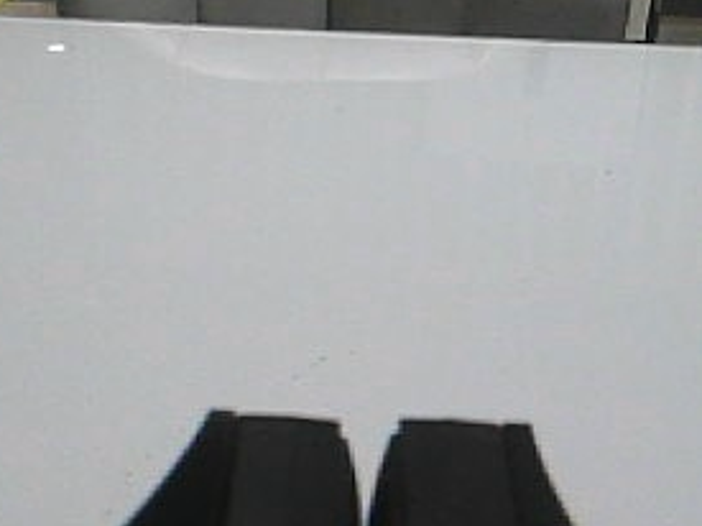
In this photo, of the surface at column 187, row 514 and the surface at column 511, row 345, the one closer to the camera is the surface at column 187, row 514.
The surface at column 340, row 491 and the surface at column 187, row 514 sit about 13 mm from each other.
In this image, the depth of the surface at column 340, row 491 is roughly 101 mm.
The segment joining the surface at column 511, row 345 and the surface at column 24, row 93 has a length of 394 mm.
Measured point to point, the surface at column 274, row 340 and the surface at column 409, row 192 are 168 mm apart.
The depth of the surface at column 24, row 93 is 764 mm.
